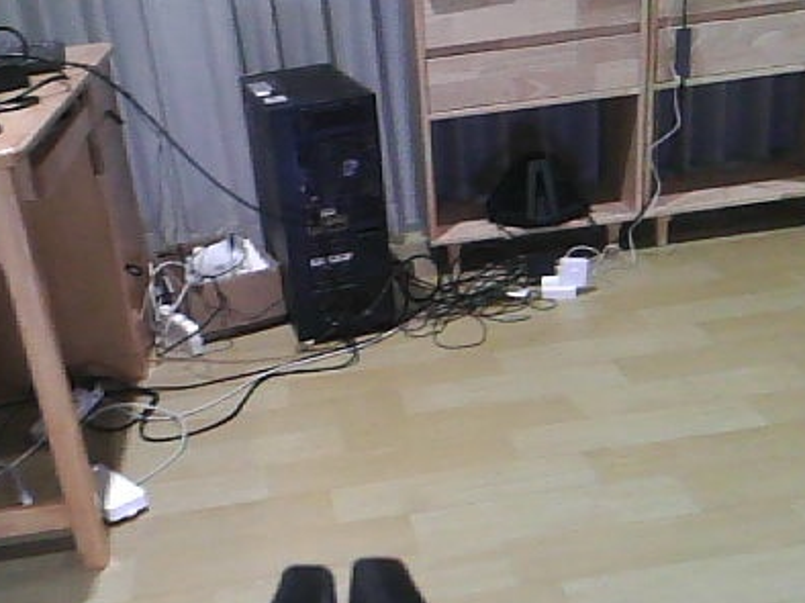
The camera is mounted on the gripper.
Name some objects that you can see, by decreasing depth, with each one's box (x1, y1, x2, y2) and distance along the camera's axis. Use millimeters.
1. black bag: [486, 155, 588, 229]; 2772 mm
2. white power adapter: [157, 309, 206, 356]; 2567 mm
3. black computer tower: [241, 65, 400, 341]; 2300 mm
4. white power adapter: [92, 464, 149, 523]; 1892 mm

